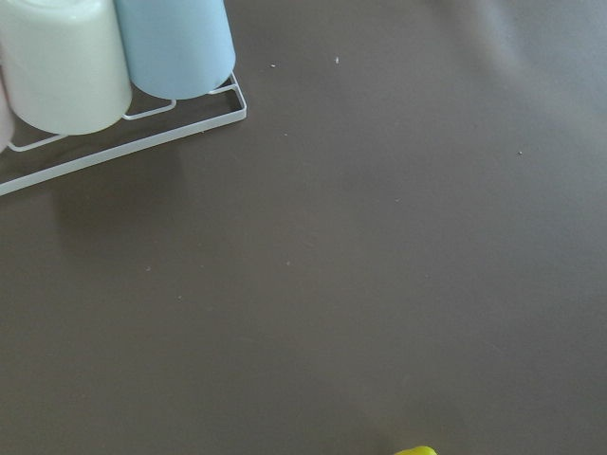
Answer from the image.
Estimate the camera's range to the point at (67, 435). Give it in cm. Leave out the unit.
30.6

Please tell me the depth of the point at (600, 33) as seen from the camera. Give it in cm. Leave out the unit.
48.2

What's the range from the camera to the point at (593, 247), in cm? Leave out the unit.
40.4

Which of these two is further from the camera: the point at (206, 38), the point at (183, 278)?
point at (183, 278)

